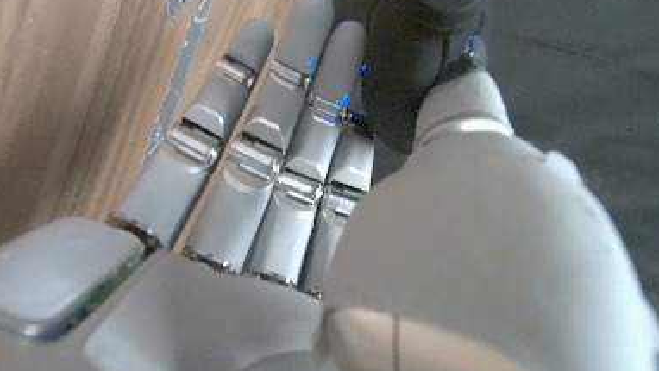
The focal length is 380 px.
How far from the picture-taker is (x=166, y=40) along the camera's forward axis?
230mm

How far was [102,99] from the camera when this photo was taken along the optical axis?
0.20 meters

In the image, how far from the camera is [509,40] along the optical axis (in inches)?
19.57

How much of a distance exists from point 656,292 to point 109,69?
0.64 m

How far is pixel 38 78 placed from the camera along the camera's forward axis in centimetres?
15.8

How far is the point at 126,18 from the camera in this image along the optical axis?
0.631 feet

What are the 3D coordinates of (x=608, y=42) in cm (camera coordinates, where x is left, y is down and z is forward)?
(-33.3, -15.9, 48.7)

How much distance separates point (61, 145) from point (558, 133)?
528mm

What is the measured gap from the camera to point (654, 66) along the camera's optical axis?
486mm

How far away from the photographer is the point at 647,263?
1.667ft

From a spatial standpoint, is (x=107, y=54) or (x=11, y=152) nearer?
(x=11, y=152)

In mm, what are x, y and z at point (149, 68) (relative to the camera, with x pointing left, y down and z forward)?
(109, -65, 224)

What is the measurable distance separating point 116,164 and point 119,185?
0.02 meters

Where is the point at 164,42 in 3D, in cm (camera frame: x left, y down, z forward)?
(10.2, -8.1, 22.9)

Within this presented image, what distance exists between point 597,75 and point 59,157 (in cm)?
56.5

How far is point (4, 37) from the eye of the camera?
137 mm

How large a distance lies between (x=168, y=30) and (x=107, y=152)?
3.05 inches

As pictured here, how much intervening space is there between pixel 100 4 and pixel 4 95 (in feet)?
0.19

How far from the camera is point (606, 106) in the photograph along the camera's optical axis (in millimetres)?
494
